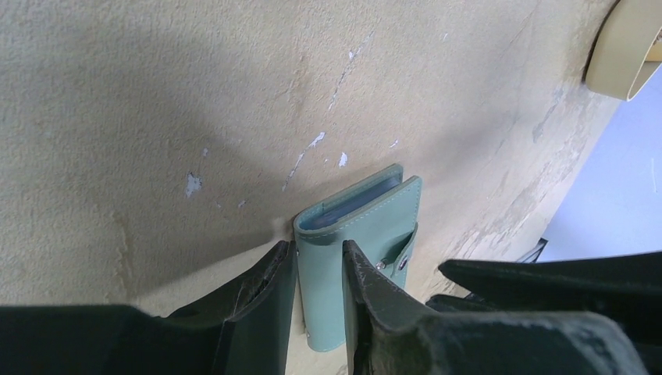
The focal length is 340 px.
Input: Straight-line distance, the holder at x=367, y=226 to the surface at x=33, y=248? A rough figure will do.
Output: approximately 12 centimetres
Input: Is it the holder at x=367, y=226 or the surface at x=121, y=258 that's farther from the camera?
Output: the holder at x=367, y=226
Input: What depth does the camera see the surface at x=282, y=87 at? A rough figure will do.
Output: approximately 12 centimetres
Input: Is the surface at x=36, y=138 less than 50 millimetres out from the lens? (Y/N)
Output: N
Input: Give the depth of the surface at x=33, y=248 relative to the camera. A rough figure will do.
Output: approximately 9 centimetres
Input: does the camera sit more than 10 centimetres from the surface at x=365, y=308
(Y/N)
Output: N
